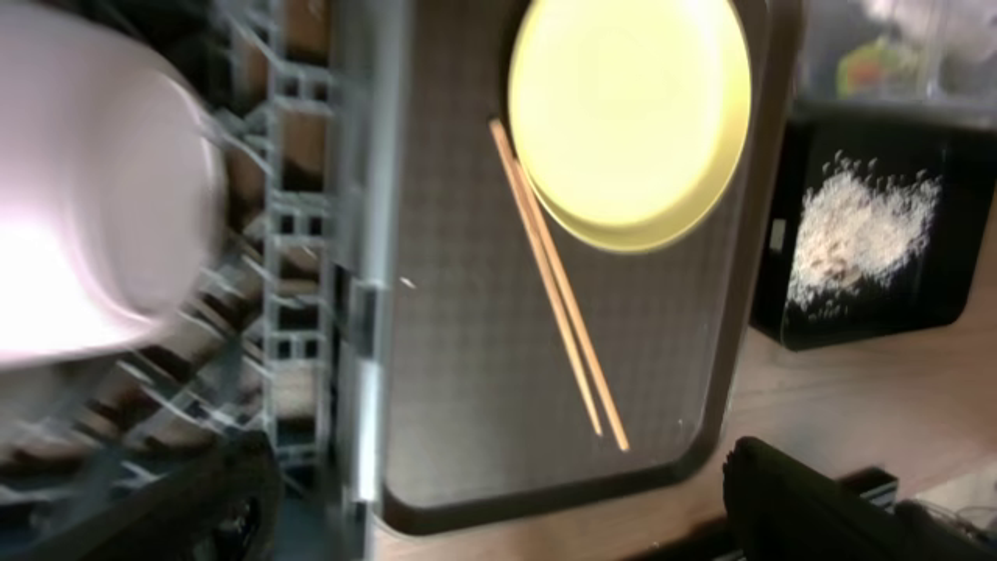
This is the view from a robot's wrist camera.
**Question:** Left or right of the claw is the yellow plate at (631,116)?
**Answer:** right

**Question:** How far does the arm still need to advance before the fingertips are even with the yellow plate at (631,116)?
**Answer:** approx. 28 cm

